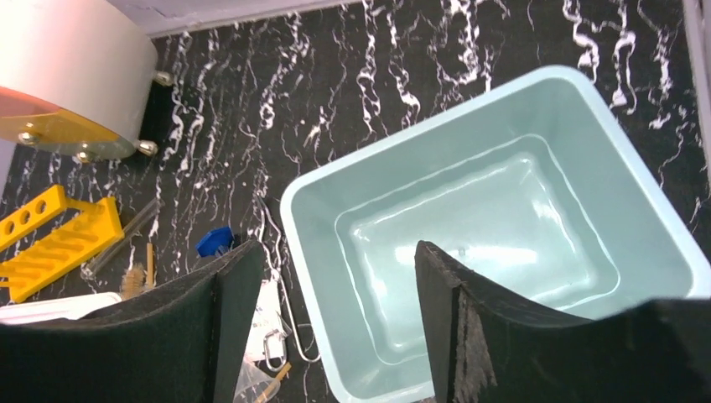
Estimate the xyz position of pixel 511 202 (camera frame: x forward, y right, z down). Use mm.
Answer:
(425, 182, -3)

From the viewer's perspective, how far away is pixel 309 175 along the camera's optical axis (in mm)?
348

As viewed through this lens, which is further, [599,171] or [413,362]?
[413,362]

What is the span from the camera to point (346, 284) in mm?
404

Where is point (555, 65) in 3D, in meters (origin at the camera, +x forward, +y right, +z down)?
(0.448, 0.248, -0.174)

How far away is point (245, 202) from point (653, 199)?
466 millimetres

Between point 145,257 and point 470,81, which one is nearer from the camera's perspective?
point 470,81

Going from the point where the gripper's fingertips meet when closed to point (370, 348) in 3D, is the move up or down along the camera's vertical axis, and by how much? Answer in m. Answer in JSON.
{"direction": "down", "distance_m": 0.134}

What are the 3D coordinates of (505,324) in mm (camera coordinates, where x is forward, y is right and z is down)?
(62, 26, 20)

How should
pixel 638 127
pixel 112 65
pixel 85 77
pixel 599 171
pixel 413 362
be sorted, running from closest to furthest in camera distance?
pixel 599 171 < pixel 413 362 < pixel 638 127 < pixel 85 77 < pixel 112 65

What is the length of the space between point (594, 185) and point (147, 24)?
0.75 m

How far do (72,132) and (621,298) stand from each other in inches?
26.69

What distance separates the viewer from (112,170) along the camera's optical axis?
0.62m

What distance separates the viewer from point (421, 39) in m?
0.51

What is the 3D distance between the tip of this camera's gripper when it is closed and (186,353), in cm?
7.7

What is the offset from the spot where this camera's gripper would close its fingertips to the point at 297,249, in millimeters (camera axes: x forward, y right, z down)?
(183, -46, 23)

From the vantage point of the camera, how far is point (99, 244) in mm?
578

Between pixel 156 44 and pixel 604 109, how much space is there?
2.345 feet

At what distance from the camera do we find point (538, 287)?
39.8 cm

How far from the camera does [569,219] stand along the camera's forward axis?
1.294 feet

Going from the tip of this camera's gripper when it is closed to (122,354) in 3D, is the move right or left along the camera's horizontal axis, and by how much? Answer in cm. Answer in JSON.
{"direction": "left", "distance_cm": 3.0}

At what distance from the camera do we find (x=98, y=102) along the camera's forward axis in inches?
18.41

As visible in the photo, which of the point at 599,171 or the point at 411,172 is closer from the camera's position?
the point at 599,171

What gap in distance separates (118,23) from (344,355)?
20.70 inches

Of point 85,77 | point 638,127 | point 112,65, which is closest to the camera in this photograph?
point 638,127

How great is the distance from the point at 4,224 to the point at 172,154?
0.26 m

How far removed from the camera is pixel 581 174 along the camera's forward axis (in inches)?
13.49
